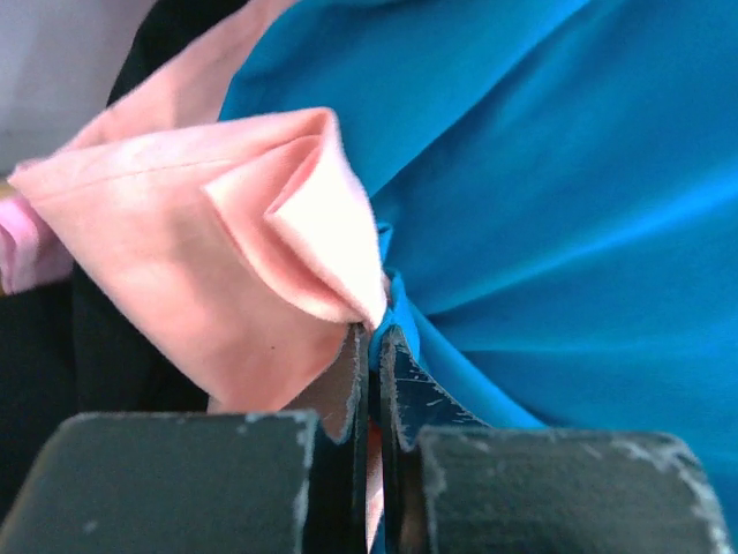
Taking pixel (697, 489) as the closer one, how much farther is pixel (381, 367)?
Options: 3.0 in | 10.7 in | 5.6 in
3.0 in
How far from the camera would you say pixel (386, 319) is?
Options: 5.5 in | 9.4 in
5.5 in
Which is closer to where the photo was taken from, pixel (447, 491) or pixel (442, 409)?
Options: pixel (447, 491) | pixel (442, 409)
pixel (447, 491)
